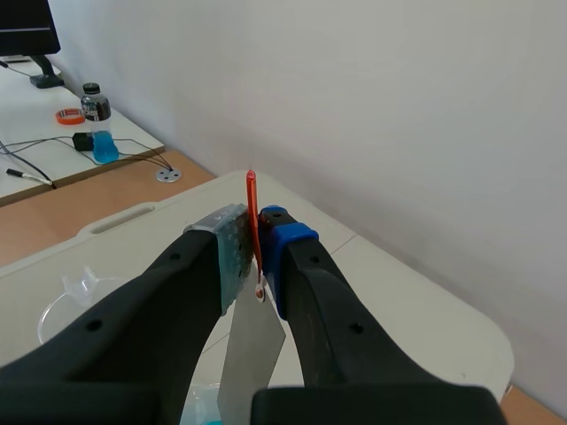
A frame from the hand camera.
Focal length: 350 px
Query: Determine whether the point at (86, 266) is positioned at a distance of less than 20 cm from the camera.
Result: no
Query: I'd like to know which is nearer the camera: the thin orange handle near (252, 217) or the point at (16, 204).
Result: the thin orange handle near (252, 217)
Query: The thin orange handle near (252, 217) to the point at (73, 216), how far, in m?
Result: ~0.882 m
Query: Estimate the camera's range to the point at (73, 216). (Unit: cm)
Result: The depth is 84.0 cm.
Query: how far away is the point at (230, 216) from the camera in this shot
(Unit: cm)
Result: The camera is 11.5 cm from the point at (230, 216).
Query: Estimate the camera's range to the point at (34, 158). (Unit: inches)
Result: The point at (34, 158) sits about 38.5 in away.
